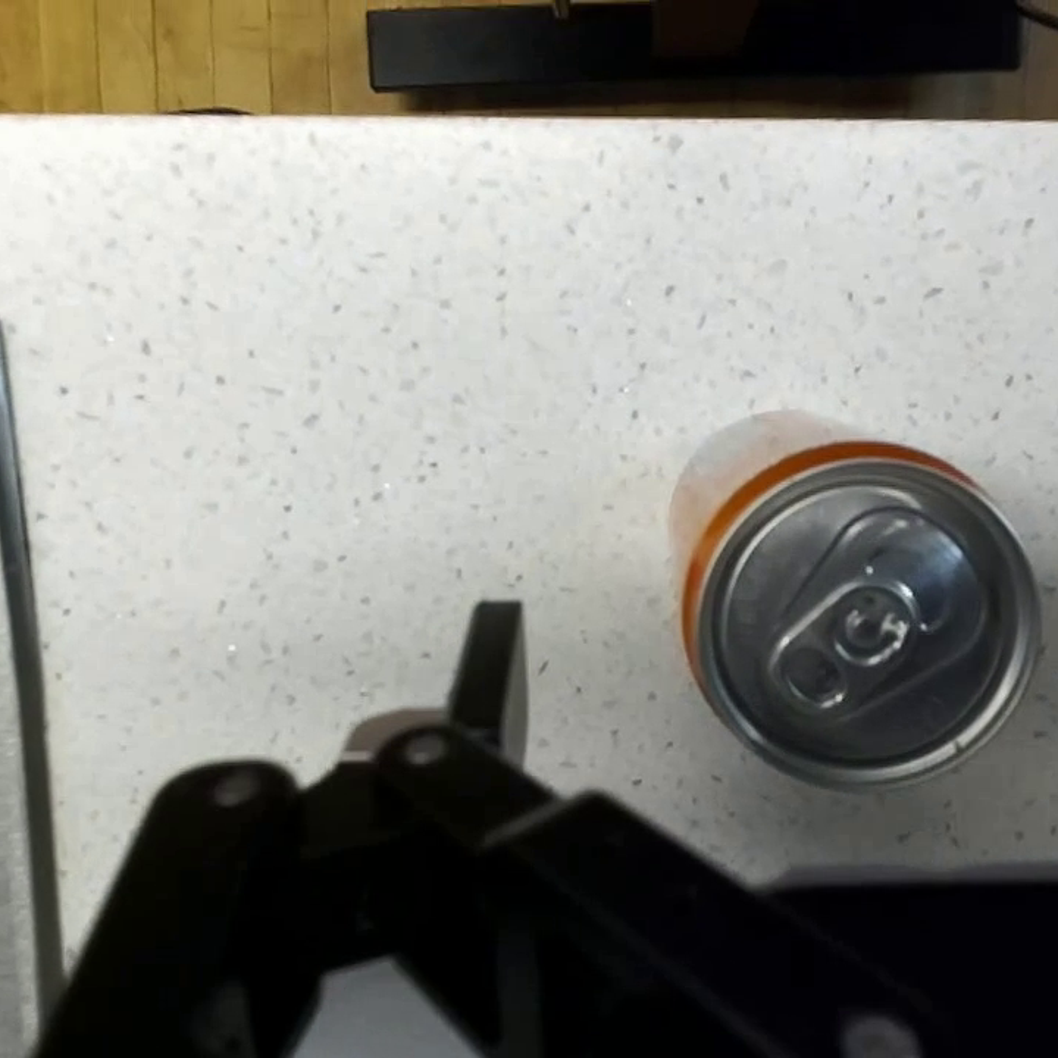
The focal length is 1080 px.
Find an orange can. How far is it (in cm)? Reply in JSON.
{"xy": [854, 575], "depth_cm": 16.8}
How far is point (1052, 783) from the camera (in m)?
0.281
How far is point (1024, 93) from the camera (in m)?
1.045
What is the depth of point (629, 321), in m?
0.267
